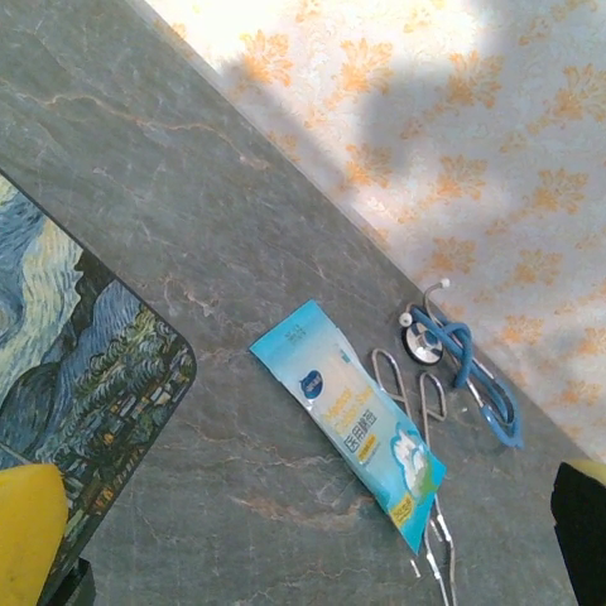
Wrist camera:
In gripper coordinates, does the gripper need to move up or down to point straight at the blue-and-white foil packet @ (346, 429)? down
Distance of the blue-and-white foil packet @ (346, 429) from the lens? around 33.7cm
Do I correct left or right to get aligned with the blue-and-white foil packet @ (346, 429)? right
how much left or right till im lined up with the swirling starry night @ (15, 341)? 9.0cm left
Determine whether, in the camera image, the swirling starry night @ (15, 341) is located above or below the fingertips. above
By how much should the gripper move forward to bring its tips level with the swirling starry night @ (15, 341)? around 6.3cm
